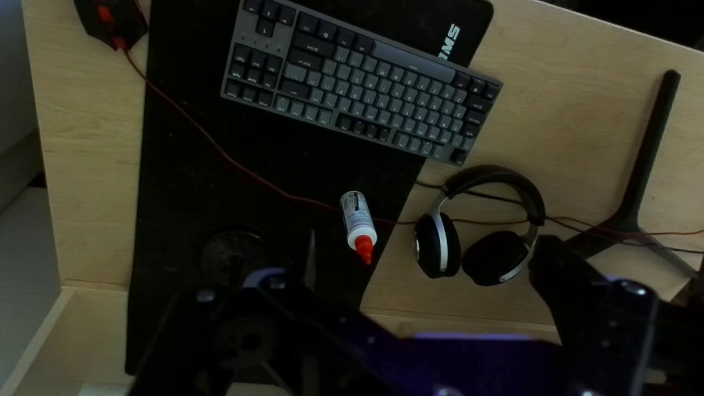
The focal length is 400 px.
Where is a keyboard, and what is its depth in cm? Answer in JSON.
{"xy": [314, 69], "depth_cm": 51.0}
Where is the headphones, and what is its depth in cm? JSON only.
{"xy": [495, 259], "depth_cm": 70.0}
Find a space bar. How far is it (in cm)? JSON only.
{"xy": [387, 53], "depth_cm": 51.2}
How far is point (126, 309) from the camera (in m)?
0.711
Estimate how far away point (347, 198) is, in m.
0.632
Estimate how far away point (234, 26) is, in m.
0.480
